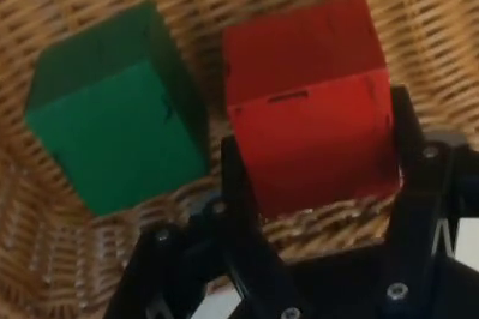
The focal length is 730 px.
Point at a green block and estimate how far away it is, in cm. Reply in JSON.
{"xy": [115, 108], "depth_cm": 24.8}
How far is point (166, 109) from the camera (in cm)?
24.9
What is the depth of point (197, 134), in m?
0.267
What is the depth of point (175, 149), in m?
0.260
